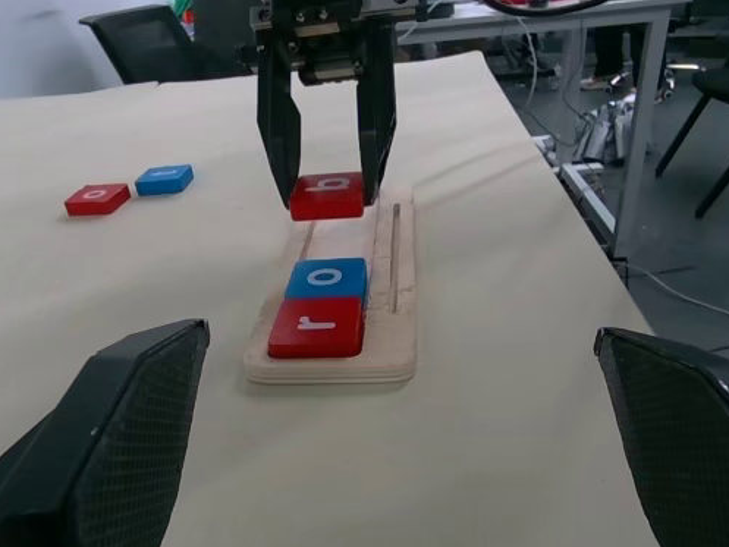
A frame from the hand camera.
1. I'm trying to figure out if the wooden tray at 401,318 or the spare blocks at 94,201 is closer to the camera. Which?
the wooden tray
